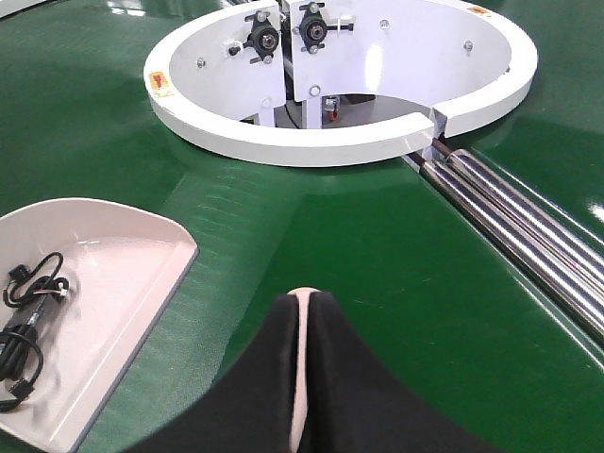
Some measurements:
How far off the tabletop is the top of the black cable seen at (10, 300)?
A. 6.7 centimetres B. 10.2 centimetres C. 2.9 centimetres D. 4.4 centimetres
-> C
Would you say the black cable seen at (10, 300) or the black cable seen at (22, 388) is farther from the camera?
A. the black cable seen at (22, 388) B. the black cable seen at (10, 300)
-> B
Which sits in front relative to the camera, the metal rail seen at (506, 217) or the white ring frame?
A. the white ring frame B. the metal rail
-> B
